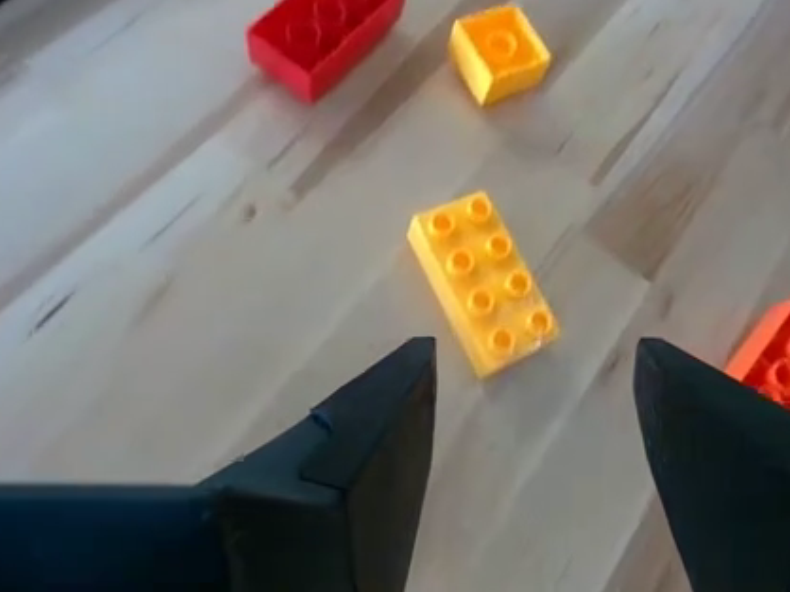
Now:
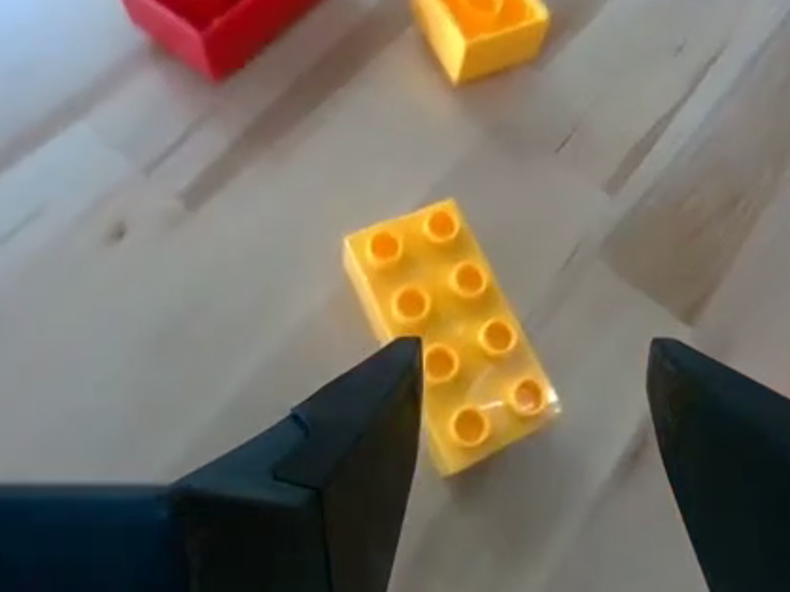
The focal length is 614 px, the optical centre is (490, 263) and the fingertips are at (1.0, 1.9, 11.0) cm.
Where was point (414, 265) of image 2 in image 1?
[462, 236]
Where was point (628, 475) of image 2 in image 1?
[605, 379]
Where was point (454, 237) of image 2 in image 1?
[487, 217]
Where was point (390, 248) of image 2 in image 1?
[445, 224]
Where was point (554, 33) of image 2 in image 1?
[554, 64]
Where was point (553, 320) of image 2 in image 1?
[553, 274]
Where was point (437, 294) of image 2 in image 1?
[478, 255]
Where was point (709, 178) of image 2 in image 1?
[667, 173]
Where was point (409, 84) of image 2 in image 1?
[447, 104]
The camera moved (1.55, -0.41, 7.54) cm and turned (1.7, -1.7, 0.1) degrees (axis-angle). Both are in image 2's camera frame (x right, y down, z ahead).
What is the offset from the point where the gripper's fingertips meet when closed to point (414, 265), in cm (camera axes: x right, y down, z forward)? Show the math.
Same point in image 1: (462, 236)
Lens distortion: small
With the camera's turn undone = (462, 236) rotated by (-1.7, 1.7, -0.1) degrees = (480, 254)
Shift in x = 480 - 414 = 66 px
Pixels from centre = 480 - 490 = -10 px
Depth = (focal length * move right - pixels from centre * move ahead) / shift = (614 * 1.55 - (-10) * 7.54) / 66 = (951.7 - (-75.4)) / 66 = 1027.1 / 66 = 15.6 cm
Right of the camera = (x - centre x) * depth / focal length = (414 - 490) * 15.6 / 614 = -1.9 cm
Down from the camera = (y - centre y) * depth / focal length = (265 - 263) * 15.6 / 614 = 0.1 cm
Offset = (right, down, depth) - fingertips = (-1.9, 0.1, 15.6) - (1.0, 1.9, 11.0) = (-2.9, -1.8, 4.6) cm
Is that point where the fingertips would close? no
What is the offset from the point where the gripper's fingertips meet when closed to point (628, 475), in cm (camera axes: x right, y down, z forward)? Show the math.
Same point in image 1: (605, 379)
Lens distortion: small
With the camera's turn undone = (605, 379) rotated by (-1.7, 1.7, -0.1) degrees = (625, 399)
Shift in y = 399 - 475 = -76 px
Pixels from centre = 399 - 263 = 136 px
Depth = (focal length * move down - pixels from centre * move ahead) / shift = (614 * (-0.41) - 136 * 7.54) / (-76) = (-251.74 - 1025.44) / (-76) = -1277.18 / (-76) = 16.8 cm
Right of the camera = (x - centre x) * depth / focal length = (628 - 490) * 16.8 / 614 = 3.8 cm
Down from the camera = (y - centre y) * depth / focal length = (475 - 263) * 16.8 / 614 = 5.8 cm
Offset = (right, down, depth) - fingertips = (3.8, 5.8, 16.8) - (1.0, 1.9, 11.0) = (2.8, 3.9, 5.8) cm
Is that point where the fingertips would close? no
